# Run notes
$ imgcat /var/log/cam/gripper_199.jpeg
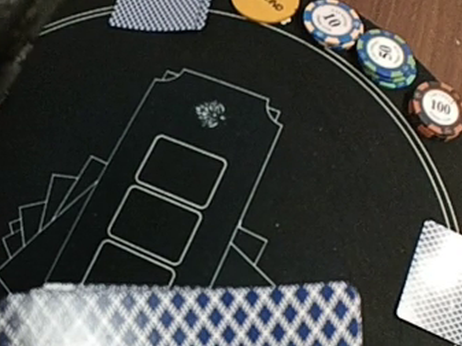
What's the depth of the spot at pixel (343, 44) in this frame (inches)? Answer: 11.7 inches
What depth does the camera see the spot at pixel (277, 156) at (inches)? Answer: 10.7 inches
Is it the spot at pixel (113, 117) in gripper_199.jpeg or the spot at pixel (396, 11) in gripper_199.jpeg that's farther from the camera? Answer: The spot at pixel (396, 11) in gripper_199.jpeg
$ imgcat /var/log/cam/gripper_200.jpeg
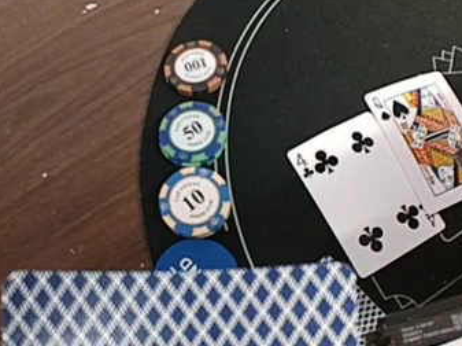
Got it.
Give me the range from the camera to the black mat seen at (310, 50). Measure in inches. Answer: 11.8 inches
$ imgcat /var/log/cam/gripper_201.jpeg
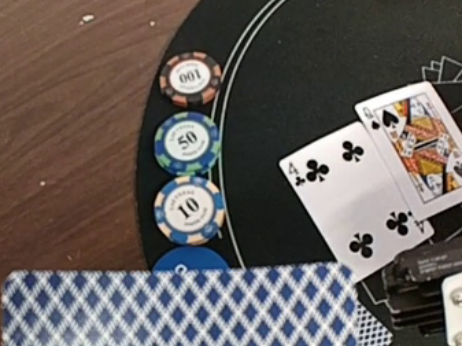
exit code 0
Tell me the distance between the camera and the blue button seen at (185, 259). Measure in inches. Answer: 10.0 inches
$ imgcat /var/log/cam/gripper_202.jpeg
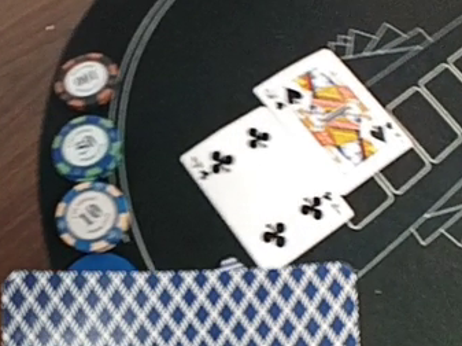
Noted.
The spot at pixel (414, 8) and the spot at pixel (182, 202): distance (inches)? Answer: 8.9 inches
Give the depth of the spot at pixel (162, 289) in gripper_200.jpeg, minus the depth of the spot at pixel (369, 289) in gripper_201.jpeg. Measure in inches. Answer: -6.9 inches
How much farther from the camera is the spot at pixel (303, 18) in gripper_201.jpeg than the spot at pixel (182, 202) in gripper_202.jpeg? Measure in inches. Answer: 2.7 inches
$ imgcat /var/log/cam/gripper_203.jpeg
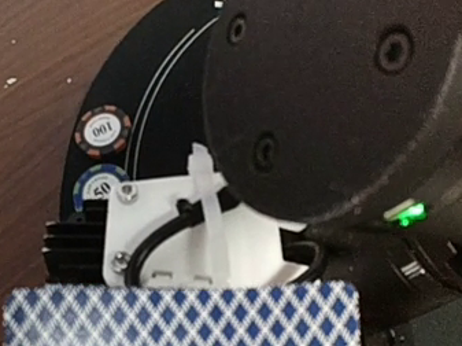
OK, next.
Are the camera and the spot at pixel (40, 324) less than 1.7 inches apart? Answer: No
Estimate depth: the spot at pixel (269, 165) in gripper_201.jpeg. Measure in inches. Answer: 11.0 inches
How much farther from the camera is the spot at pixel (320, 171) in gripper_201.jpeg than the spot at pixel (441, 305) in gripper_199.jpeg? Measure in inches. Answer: 1.4 inches
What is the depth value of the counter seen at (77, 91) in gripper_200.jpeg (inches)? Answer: 12.0 inches
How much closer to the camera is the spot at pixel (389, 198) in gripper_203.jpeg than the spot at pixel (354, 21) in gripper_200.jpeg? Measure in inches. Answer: 9.9 inches
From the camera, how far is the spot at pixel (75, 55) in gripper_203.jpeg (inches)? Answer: 14.2 inches
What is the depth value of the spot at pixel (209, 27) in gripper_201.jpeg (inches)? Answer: 12.8 inches
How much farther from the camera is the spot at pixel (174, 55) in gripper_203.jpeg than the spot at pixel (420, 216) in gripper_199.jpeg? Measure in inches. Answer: 3.5 inches
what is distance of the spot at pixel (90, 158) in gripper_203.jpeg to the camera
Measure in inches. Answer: 12.2 inches
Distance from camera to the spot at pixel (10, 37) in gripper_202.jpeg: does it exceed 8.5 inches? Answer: Yes
